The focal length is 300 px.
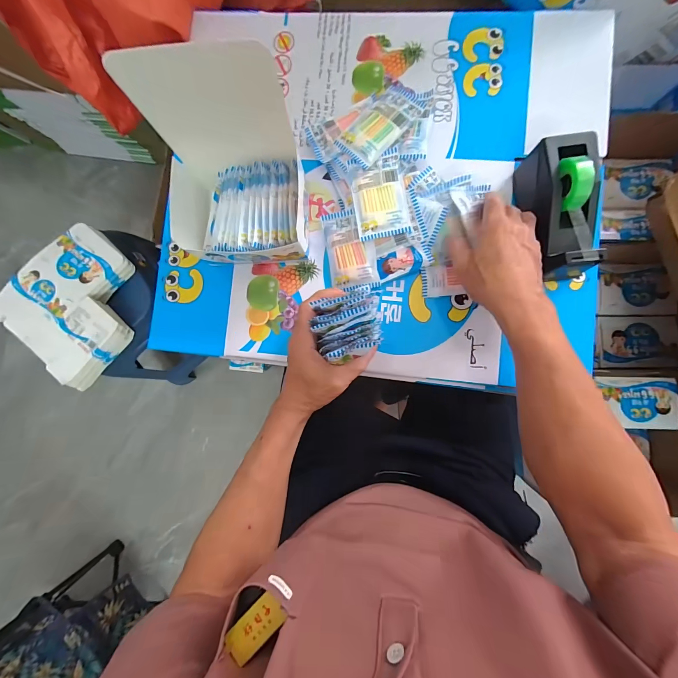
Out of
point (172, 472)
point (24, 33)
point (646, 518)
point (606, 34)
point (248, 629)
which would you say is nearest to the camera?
point (248, 629)

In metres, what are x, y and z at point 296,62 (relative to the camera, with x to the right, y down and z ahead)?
(-0.061, -0.400, 0.436)

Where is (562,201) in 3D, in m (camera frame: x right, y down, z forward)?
(0.245, -0.151, 0.330)

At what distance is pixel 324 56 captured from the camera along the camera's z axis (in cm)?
43.2

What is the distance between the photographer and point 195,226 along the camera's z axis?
38.3 centimetres

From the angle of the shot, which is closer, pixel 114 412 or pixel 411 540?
pixel 411 540

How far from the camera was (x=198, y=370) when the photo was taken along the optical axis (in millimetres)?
1062

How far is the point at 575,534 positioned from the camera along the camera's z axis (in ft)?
0.92

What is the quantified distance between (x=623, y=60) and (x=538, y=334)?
624 millimetres

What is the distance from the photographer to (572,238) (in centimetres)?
32.6

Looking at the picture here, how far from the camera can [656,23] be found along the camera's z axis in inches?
18.69

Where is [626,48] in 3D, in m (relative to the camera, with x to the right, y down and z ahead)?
(0.486, -0.492, 0.510)

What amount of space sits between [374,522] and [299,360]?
0.625 feet

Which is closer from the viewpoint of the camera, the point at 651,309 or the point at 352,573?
the point at 352,573

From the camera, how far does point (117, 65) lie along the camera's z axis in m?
0.26

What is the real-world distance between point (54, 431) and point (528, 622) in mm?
1325

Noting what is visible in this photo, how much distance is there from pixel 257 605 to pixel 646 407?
75.2 cm

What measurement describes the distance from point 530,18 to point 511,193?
246mm

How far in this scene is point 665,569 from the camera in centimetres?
21.3

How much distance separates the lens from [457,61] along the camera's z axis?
414 millimetres

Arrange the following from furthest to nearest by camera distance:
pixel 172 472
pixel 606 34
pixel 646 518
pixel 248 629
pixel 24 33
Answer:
pixel 172 472 > pixel 24 33 > pixel 606 34 > pixel 646 518 > pixel 248 629

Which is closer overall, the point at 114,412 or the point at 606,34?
the point at 606,34

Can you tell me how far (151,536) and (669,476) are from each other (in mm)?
1437
